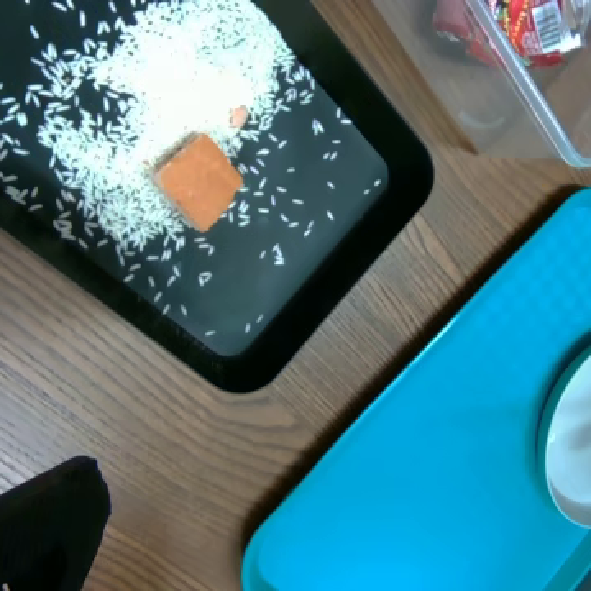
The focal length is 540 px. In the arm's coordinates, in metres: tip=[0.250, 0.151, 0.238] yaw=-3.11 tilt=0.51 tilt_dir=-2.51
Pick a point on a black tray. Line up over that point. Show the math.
Black tray: at (238, 360)
Where the gripper would land: (184, 285)
Offset right in the image ~ 0.030 m
Offset up in the image ~ -0.049 m
Image right, in the arm's axes = (cos(yaw), sin(yaw)) = (cos(-3.11), sin(-3.11)) = (-1.000, -0.032)
Image up, in the arm's axes = (-sin(yaw), cos(yaw)) = (0.032, -1.000)
Move = offset right * image right + offset up * image up = 0.030 * (-1.000, -0.032) + (-0.049) * (0.032, -1.000) = (-0.032, 0.048) m
Target = tip + move = (0.250, 0.151) + (-0.032, 0.048) = (0.218, 0.199) m
Distance to move = sqrt((-0.032)**2 + 0.048**2) = 0.058 m
Already lined up (within 0.02 m)? 0.058 >= 0.02, so no
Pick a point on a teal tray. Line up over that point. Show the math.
Teal tray: at (417, 511)
Where the gripper would land: (184, 285)
Offset right in the image ~ 0.167 m
Offset up in the image ~ -0.189 m
Image right, in the arm's axes = (cos(yaw), sin(yaw)) = (cos(-3.11), sin(-3.11)) = (-1.000, -0.032)
Image up, in the arm's axes = (-sin(yaw), cos(yaw)) = (0.032, -1.000)
Move = offset right * image right + offset up * image up = 0.167 * (-1.000, -0.032) + (-0.189) * (0.032, -1.000) = (-0.173, 0.184) m
Target = tip + move = (0.250, 0.151) + (-0.173, 0.184) = (0.077, 0.335) m
Distance to move = sqrt((-0.173)**2 + 0.184**2) = 0.253 m
Already lined up (within 0.02 m)? 0.253 >= 0.02, so no
